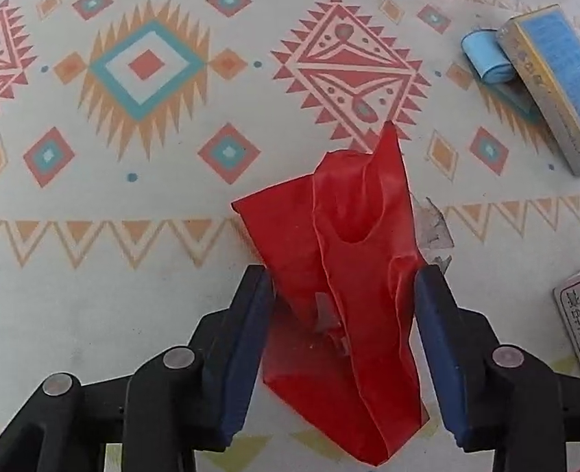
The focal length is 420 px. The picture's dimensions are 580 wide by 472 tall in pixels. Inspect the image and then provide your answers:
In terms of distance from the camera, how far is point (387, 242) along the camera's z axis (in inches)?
4.68

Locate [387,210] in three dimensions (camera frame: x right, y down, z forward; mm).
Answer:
(28, -7, 120)

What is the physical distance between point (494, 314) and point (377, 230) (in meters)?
0.064

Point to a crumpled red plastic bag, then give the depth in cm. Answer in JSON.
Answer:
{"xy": [347, 261], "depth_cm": 11.8}

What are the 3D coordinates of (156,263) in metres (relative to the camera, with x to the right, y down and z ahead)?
(-0.044, 0.010, 0.133)

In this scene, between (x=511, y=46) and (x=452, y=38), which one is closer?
(x=511, y=46)

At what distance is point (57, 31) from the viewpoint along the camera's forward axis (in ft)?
0.531

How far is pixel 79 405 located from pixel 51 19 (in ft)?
0.591

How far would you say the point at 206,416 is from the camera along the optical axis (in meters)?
0.074

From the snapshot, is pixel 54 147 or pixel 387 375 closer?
pixel 387 375

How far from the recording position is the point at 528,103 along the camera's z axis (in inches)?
7.47

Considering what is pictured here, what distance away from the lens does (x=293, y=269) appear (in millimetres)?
124

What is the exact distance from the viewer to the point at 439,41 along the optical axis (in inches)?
7.71

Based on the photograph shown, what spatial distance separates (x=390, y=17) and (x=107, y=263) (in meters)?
0.181

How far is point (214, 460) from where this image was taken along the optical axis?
113 millimetres

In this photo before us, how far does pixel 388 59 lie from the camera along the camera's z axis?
0.602 feet

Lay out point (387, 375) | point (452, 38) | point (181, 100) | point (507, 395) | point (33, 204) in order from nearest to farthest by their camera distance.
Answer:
point (507, 395)
point (387, 375)
point (33, 204)
point (181, 100)
point (452, 38)

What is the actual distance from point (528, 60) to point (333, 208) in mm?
129

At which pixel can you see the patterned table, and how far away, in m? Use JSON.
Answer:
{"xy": [73, 295], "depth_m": 0.125}
